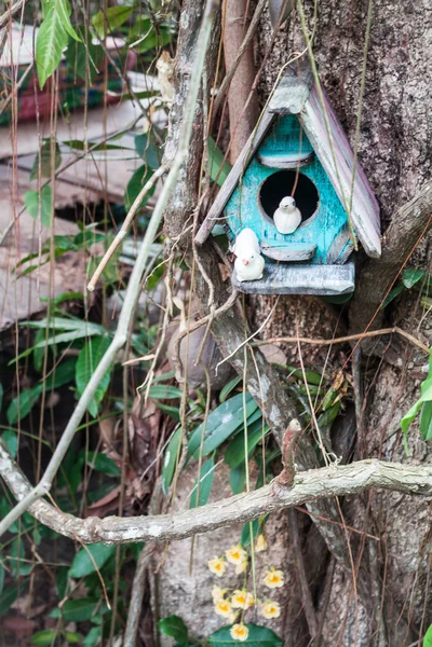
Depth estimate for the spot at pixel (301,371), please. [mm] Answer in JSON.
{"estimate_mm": 1430}
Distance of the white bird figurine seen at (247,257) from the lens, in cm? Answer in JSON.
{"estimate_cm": 121}
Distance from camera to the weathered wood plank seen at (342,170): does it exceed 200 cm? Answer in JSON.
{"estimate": false}
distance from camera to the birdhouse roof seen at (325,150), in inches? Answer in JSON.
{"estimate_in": 46}
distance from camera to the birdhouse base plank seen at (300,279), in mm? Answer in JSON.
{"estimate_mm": 1221}
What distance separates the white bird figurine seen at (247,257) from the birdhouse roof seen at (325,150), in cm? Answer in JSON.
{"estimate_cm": 14}
